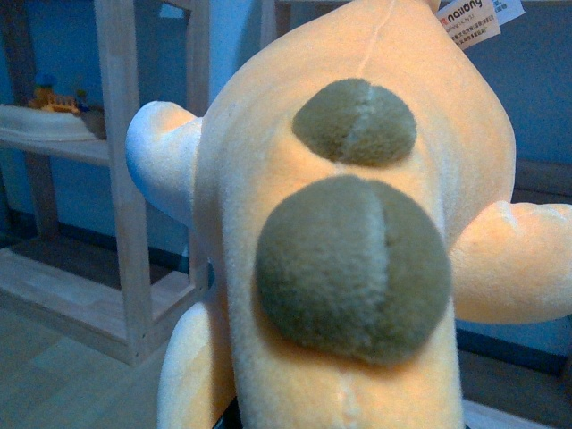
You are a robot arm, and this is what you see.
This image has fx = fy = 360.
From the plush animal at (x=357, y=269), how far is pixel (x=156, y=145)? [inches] Approximately 4.0 in.
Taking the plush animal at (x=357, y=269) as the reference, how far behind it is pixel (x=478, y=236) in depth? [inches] About 2.1 in.
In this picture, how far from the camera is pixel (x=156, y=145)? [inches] Close to 5.1 in.
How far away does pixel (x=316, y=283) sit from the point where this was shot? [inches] 2.1 in or so.
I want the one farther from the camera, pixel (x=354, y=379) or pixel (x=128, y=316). Pixel (x=128, y=316) is farther.
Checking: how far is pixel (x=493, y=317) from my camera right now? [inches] Estimated at 4.4 in.
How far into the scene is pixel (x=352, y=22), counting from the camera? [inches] Close to 4.8 in.
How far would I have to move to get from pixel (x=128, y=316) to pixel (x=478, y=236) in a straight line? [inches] Looks like 34.1 in.
